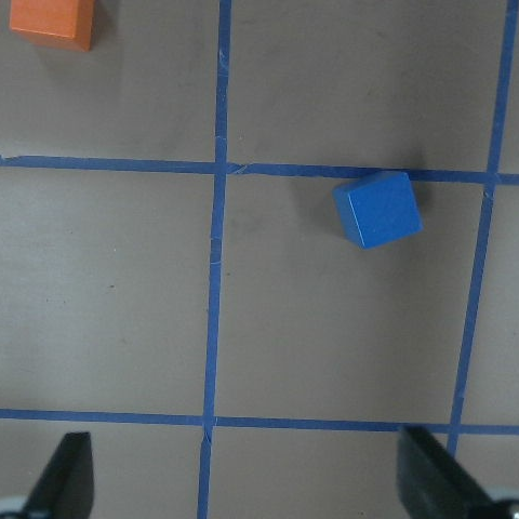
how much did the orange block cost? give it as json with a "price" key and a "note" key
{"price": null, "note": "can't tell from the photo"}
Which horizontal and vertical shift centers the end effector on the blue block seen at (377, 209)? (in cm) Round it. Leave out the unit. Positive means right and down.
12, -7
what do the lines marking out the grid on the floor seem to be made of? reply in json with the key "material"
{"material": "tape"}
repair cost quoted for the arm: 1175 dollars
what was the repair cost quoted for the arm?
the quoted repair cost was 1175 dollars.
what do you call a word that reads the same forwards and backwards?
a palindrome
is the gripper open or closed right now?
it's open
